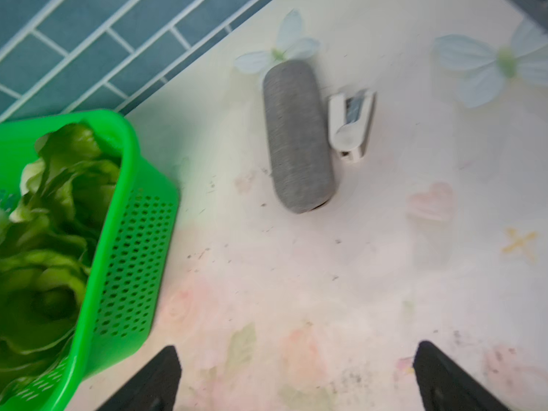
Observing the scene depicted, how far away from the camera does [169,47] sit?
0.365m

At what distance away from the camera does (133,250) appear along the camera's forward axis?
0.259 m

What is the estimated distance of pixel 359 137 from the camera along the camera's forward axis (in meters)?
0.223

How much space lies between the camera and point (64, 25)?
31.8 cm

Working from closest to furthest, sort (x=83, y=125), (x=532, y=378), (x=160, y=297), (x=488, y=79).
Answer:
(x=532, y=378) < (x=488, y=79) < (x=83, y=125) < (x=160, y=297)

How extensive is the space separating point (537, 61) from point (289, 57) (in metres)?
0.247

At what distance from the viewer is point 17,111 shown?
390mm

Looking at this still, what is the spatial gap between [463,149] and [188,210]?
0.299 meters

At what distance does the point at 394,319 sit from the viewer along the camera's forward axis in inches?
7.80

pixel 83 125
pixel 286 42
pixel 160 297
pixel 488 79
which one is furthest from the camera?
pixel 286 42

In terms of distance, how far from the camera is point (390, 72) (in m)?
0.254

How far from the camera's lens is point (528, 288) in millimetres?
168

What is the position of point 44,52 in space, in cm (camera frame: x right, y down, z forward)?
(-28.5, -17.8, 33.7)

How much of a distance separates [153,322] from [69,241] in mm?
125

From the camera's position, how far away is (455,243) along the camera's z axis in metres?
0.194

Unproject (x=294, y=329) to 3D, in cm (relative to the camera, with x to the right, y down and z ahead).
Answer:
(2.0, 10.9, 23.0)

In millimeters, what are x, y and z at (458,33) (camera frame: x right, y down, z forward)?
(184, -159, 237)

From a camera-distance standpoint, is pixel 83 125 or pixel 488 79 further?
pixel 83 125

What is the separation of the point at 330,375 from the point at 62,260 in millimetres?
248

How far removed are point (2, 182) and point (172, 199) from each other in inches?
9.75

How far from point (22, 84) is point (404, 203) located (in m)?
0.500

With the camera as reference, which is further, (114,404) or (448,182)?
(448,182)

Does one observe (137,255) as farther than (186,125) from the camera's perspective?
No
